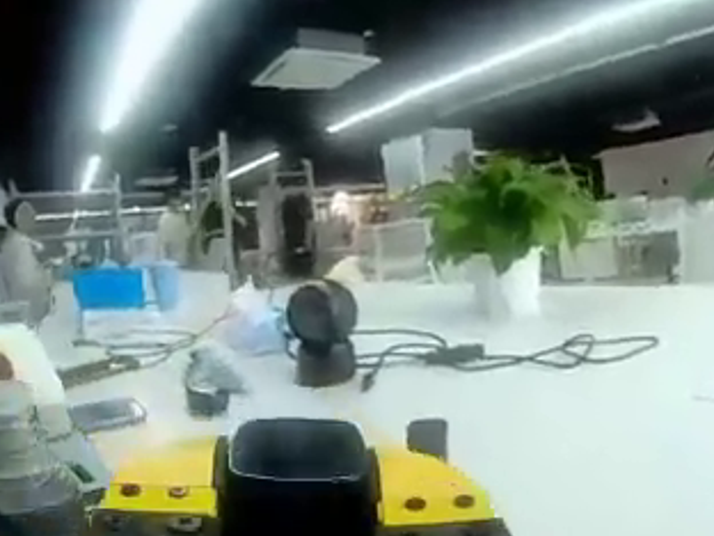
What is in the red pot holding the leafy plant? The pot is white, not red, and it holds a green leafy plant.
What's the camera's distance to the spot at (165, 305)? 140.5 cm, roughly.
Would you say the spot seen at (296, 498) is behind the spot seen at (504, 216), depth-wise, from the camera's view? No.
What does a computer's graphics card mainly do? It renders images for the display.
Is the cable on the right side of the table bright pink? No, it's dark.
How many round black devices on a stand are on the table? There is one round black device on a stand.
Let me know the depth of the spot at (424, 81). Its depth is about 465.7 cm.
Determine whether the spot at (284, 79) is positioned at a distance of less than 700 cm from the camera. Yes.
